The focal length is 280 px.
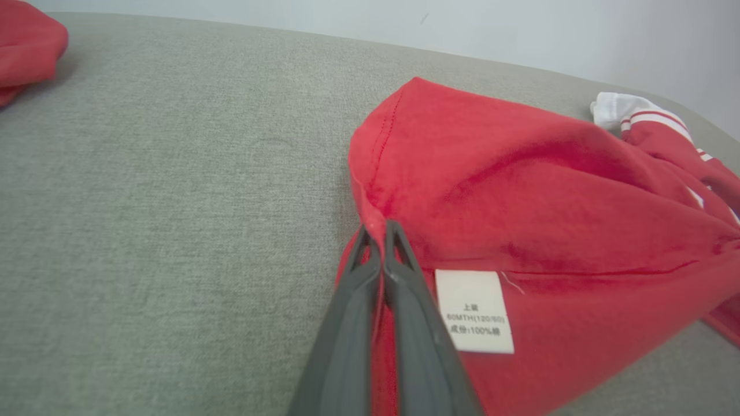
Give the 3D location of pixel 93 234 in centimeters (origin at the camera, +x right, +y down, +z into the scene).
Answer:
(-11.5, 1.5, 11.5)

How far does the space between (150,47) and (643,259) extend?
353 mm

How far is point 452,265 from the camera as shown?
0.404 feet

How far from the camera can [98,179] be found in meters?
0.131

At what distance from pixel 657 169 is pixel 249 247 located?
0.212m

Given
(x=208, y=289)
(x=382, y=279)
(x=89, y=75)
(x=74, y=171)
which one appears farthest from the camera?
(x=89, y=75)

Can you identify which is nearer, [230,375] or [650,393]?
[230,375]

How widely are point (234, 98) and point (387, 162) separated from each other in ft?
0.377

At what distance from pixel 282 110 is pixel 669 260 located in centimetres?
22.4

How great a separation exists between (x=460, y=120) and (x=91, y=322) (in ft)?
0.610

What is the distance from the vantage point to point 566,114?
0.853ft

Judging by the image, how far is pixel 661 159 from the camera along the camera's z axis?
17.9cm

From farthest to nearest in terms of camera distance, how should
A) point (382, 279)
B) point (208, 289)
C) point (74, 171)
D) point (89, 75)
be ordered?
point (89, 75) → point (74, 171) → point (208, 289) → point (382, 279)

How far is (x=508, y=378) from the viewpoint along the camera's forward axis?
10.0 cm

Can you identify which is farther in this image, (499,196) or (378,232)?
(499,196)

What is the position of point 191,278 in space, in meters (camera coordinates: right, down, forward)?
(-0.070, 0.032, 0.111)

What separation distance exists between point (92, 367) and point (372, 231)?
10.5cm

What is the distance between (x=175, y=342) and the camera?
3.88 inches

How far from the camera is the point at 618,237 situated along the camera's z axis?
0.420ft

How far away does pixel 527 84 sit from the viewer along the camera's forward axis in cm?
30.4

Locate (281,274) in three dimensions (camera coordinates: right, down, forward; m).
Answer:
(-0.036, 0.032, 0.118)

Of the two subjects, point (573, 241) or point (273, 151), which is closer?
point (573, 241)

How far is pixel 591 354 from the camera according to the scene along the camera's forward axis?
0.107 meters
